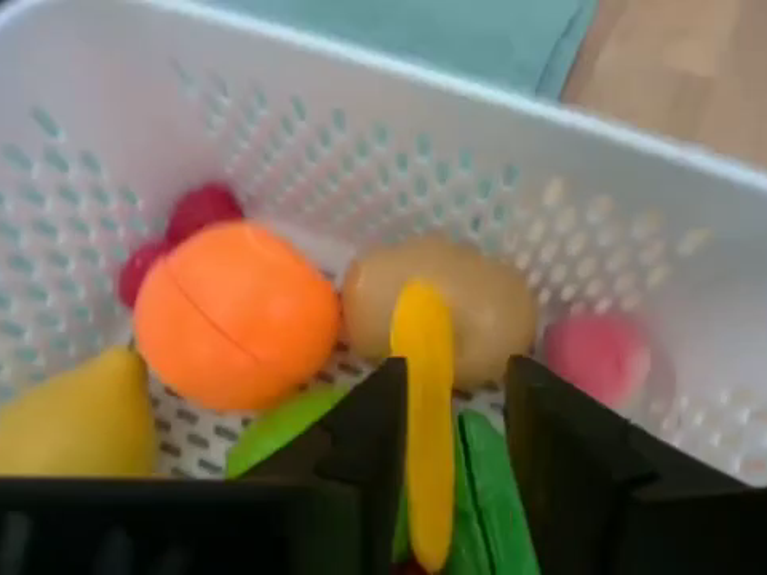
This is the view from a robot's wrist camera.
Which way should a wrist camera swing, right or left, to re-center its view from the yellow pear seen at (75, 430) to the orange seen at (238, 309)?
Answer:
Right
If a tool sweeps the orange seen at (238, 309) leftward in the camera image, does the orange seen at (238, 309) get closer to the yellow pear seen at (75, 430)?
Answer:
Yes
